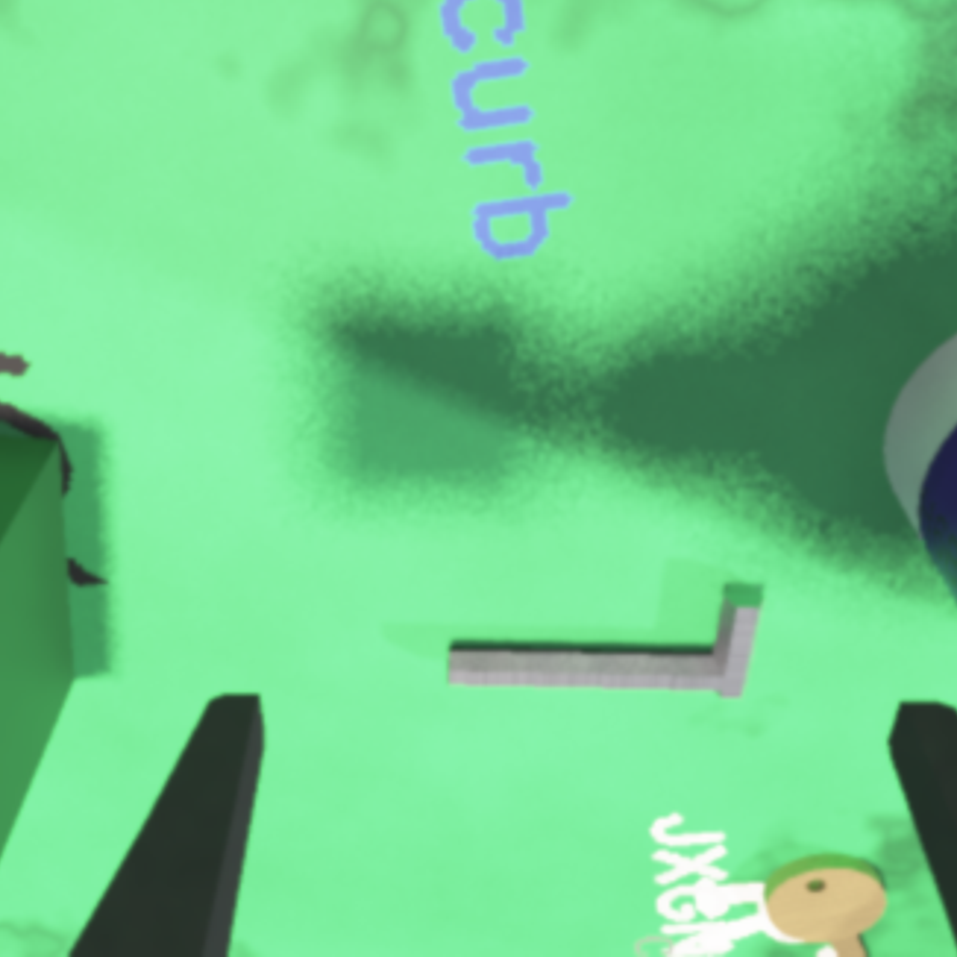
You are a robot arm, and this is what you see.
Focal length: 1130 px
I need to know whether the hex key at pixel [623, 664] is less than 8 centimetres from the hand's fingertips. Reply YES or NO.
YES
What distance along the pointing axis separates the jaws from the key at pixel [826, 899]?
Around 4.6 centimetres forward.
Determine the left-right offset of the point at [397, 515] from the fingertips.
Roughly 2.3 centimetres to the left for the point at [397, 515].
